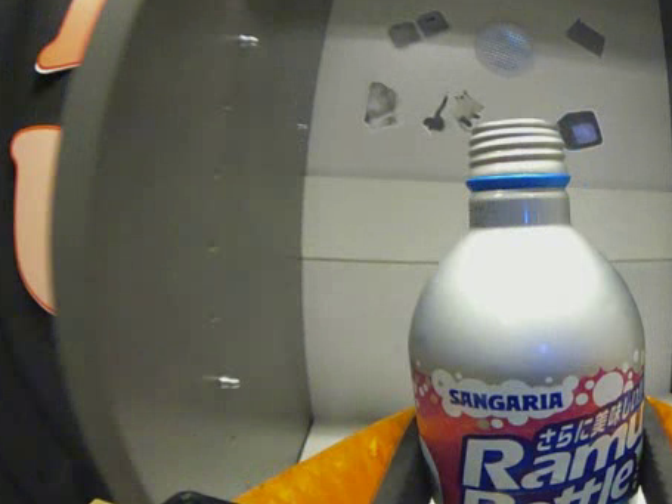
The distance between the lens and point <477, 240> is 106 millimeters.
The distance between the lens and point <501, 262> is 99 millimeters.
The distance between the lens and point <501, 253> is 100 millimeters.
